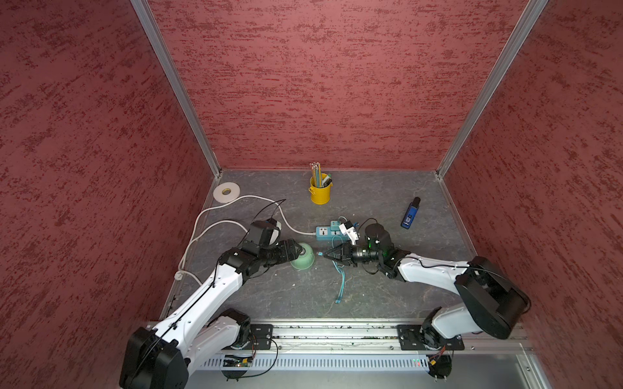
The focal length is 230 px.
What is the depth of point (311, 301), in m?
0.83
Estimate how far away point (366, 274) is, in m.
0.89
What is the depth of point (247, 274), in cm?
57.4
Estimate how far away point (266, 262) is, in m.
0.68
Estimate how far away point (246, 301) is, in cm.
82.8
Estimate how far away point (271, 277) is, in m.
0.88
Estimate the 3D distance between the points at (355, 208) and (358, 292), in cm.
37.4
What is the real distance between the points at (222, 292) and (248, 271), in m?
0.08
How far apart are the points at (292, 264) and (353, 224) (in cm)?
26.4
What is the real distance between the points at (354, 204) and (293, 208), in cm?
28.4
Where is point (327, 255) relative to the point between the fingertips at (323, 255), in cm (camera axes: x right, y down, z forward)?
1.1, 0.0, -1.0
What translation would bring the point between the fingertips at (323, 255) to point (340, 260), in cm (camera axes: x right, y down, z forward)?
5.2, 0.5, -4.8
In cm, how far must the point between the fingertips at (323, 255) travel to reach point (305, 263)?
7.6
